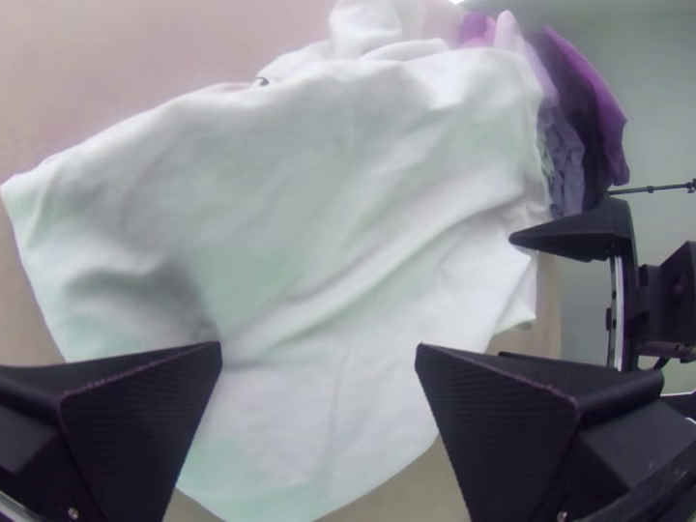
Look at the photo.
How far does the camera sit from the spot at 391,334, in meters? Roughly 0.145 meters from the viewpoint.
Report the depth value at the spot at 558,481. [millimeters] I'd estimate 41 millimeters.
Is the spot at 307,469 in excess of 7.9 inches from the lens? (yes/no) No
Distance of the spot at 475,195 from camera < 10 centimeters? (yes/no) No
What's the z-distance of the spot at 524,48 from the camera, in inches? 12.5 inches from the camera.
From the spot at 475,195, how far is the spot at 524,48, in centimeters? Estimated: 32.5 centimeters.
